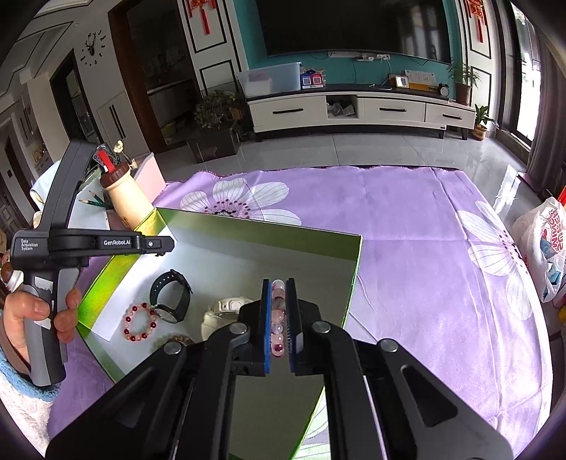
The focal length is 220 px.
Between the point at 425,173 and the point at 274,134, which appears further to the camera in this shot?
the point at 274,134

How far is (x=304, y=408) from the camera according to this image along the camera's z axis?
0.141 meters

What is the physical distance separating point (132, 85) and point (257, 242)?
2.690 metres

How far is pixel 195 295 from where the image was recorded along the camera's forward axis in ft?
0.812

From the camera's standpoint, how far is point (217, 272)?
26.9 centimetres

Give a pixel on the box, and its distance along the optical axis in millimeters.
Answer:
(268, 230), 218 millimeters

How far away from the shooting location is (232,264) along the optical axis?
0.274m

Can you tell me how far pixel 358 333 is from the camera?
0.186 m

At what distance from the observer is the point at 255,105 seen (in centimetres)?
149.3

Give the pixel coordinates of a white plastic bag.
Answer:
(541, 243)

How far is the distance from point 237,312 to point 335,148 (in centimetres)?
150.8

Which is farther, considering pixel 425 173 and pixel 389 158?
pixel 389 158

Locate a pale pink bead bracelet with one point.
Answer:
[277, 318]

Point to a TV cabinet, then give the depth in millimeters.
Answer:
[361,109], 1418 millimeters

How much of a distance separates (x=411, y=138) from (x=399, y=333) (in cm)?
181.7

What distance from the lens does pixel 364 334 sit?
18.3 centimetres

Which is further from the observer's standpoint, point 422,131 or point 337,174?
point 422,131

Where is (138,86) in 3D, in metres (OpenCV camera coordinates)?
(-1.642, -1.653, 1.701)

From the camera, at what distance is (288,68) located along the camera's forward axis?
1.253 m

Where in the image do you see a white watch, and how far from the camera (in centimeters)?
[226, 311], 18.8 centimeters

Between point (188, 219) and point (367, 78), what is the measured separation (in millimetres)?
1972

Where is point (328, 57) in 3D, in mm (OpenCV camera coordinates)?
(403, -1452, 1372)
